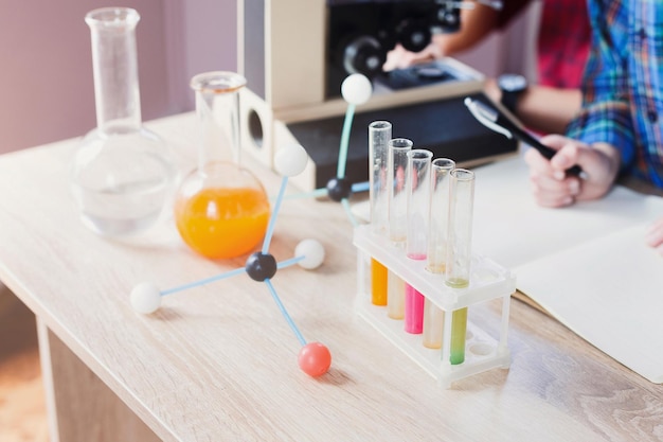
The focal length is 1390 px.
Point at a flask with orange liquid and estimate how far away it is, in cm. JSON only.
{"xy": [221, 177], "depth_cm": 100.5}
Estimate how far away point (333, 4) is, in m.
1.15
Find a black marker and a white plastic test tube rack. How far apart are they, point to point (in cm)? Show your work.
Black marker: at (513, 130), depth ~ 106.3 cm
White plastic test tube rack: at (443, 299), depth ~ 86.0 cm
Difference across the image ~ 13.7 cm
Depth difference = 106.3 - 86.0 = 20.3 cm
Total distance = sqrt(difference across the image**2 + depth difference**2) = sqrt(13.7**2 + 20.3**2) = 24.5 cm
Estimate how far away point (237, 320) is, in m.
0.95
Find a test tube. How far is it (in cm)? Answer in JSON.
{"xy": [460, 251], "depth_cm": 86.5}
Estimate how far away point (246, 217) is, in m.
1.00
